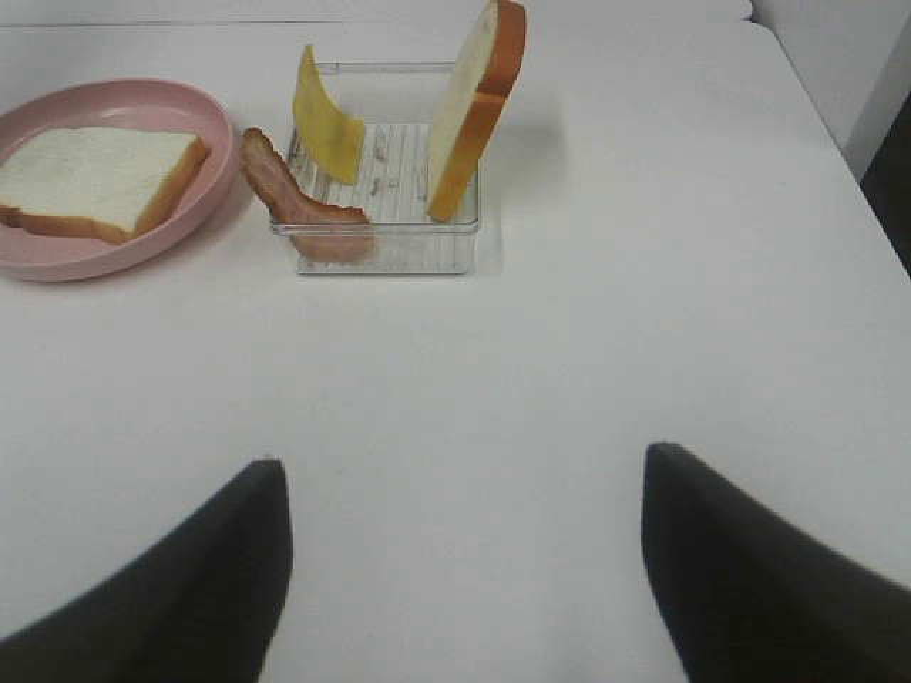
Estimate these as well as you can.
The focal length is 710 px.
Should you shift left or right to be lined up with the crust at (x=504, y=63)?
right
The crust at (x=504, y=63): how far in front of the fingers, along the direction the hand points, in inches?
12.5
